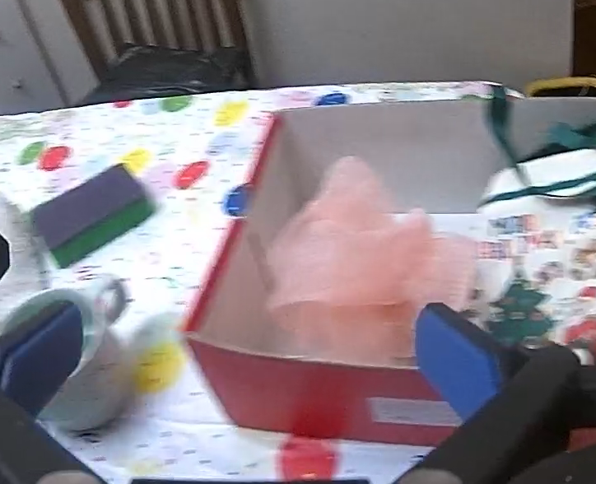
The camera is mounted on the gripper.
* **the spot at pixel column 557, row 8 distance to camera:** 1.22m
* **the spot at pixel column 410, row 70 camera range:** 1.37m
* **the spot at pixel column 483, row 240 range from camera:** 0.40m
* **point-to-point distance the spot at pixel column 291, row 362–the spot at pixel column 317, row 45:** 1.17m
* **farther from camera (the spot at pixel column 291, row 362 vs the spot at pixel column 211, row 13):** the spot at pixel column 211, row 13
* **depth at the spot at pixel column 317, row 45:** 1.35m
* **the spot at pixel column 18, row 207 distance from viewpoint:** 0.61m
